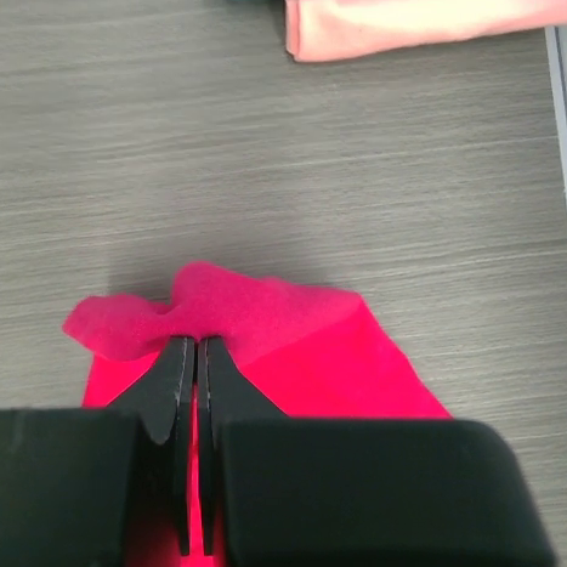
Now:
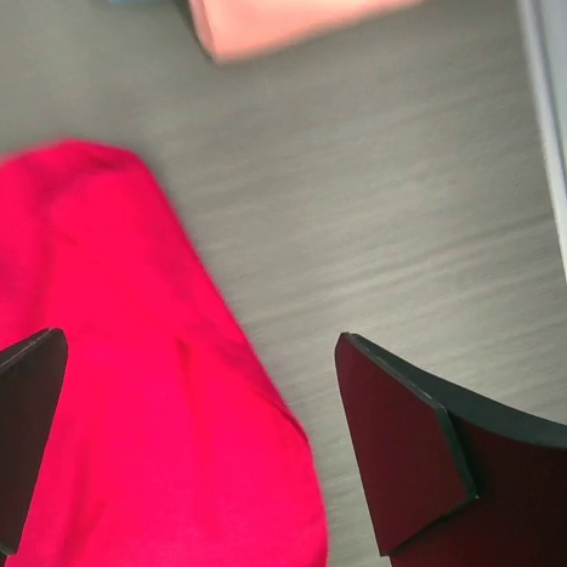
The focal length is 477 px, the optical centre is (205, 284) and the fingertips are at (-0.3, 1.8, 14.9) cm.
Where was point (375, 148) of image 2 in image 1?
[419, 158]
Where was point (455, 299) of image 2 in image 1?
[475, 301]
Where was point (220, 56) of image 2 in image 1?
[300, 56]
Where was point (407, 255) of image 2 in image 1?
[437, 253]
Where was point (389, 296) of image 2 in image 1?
[417, 286]
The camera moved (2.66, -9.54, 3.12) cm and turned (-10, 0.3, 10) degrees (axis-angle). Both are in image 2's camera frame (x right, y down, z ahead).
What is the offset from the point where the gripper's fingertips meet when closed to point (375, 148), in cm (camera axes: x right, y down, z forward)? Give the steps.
In image 1: (419, 158)
Lens distortion: small
Without the rotation = (419, 158) rotated by (10, -0.3, -10) degrees = (397, 26)
Shift in y = 26 - 148 = -122 px
Pixels from centre = 26 - 284 = -258 px
Depth = (focal length * move down - pixels from centre * move ahead) / shift = (477 * (-9.54) - (-258) * 3.12) / (-122) = (-4550.58 - (-804.96)) / (-122) = -3745.62 / (-122) = 30.7 cm
Right of the camera = (x - centre x) * depth / focal length = (375 - 205) * 30.7 / 477 = 10.9 cm
Down from the camera = (y - centre y) * depth / focal length = (148 - 284) * 30.7 / 477 = -8.8 cm
Offset = (right, down, depth) - fingertips = (10.9, -8.8, 30.7) - (-0.3, 1.8, 14.9) = (11.2, -10.6, 15.8) cm
Would the fingertips close on that exact spot? no
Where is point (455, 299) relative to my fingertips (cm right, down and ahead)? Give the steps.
In image 1: (475, 301)
Lens distortion: small
Without the rotation = (475, 301) rotated by (10, -0.3, -10) degrees = (468, 170)
Shift in y = 170 - 299 = -129 px
Pixels from centre = 170 - 284 = -114 px
Depth = (focal length * move down - pixels from centre * move ahead) / shift = (477 * (-9.54) - (-114) * 3.12) / (-129) = (-4550.58 - (-355.68)) / (-129) = -4194.9 / (-129) = 32.5 cm
Right of the camera ~ 17.2 cm
Down from the camera ~ 1.0 cm
Offset = (right, down, depth) - fingertips = (17.2, 1.0, 32.5) - (-0.3, 1.8, 14.9) = (17.5, -0.8, 17.6) cm
Would the fingertips close on that exact spot? no
